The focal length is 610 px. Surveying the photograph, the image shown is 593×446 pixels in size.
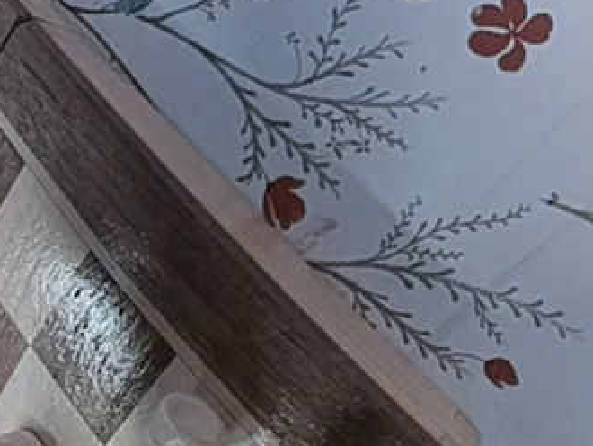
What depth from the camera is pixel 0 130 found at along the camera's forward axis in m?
0.138

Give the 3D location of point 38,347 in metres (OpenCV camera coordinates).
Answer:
(-0.059, 0.029, 0.131)

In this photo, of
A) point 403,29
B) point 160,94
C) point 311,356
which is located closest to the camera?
point 311,356

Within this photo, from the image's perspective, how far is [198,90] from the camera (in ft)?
0.475

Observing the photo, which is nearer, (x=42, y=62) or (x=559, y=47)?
(x=559, y=47)

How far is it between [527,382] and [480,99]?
0.057 meters

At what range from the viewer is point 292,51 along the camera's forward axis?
13.5 cm

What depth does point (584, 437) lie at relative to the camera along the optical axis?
0.350 feet

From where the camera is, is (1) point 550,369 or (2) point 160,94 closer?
(1) point 550,369

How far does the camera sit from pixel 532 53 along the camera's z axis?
113mm

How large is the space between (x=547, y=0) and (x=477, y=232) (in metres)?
0.050

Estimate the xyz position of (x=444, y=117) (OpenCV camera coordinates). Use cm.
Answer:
(3.0, -2.1, 12.0)

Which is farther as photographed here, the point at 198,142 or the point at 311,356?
the point at 198,142

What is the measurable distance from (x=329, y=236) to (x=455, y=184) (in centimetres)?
2.9

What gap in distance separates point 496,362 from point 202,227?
0.063 m

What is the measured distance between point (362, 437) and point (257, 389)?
0.021 meters

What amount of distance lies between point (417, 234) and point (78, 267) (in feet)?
0.235

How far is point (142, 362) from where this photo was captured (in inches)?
4.65

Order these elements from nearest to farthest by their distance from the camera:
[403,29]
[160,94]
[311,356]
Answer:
[311,356] → [403,29] → [160,94]

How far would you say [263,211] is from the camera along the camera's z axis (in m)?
0.136

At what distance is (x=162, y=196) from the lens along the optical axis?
117 mm

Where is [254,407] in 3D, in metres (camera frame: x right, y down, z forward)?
(-0.008, 0.033, 0.108)

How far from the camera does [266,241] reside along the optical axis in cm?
12.4
